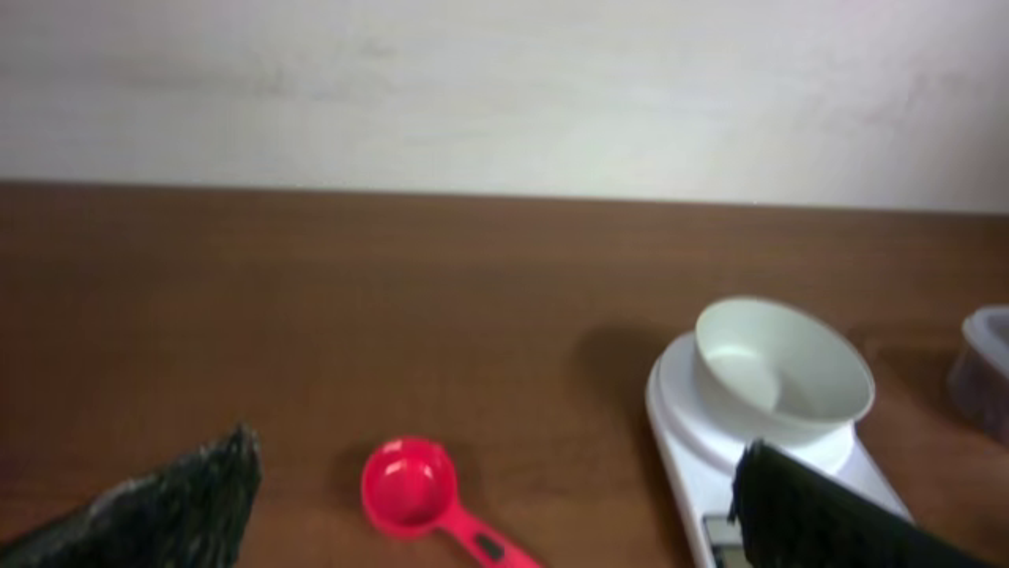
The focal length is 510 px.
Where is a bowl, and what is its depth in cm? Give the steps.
Pixel: (785, 385)
Edges: (699, 370), (869, 370)
Span in pixels = 869 − 699 = 170 px
Physical span ≈ 12.4 cm
Depth = focal length × physical span ÷ span in pixels = 510 × 12.4 ÷ 170 = 37.2 cm
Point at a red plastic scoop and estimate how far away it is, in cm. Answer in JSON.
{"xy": [407, 480], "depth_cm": 34.3}
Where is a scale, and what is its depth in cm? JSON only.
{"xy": [699, 448], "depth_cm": 35.6}
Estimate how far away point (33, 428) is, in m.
0.35
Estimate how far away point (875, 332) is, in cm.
53.5
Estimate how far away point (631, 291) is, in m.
0.55
